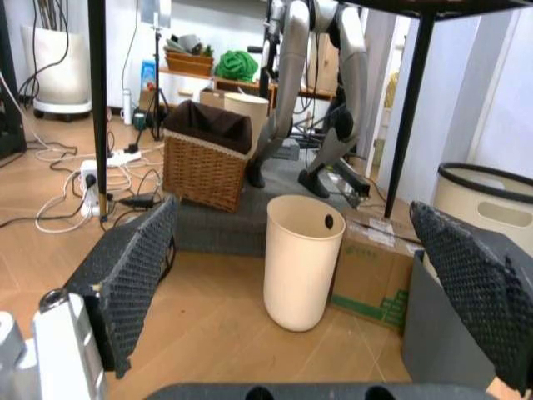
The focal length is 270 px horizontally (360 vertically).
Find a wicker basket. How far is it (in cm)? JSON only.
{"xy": [202, 171], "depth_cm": 99.9}
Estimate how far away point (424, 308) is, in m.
0.657
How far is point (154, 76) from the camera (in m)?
2.299
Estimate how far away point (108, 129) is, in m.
2.172
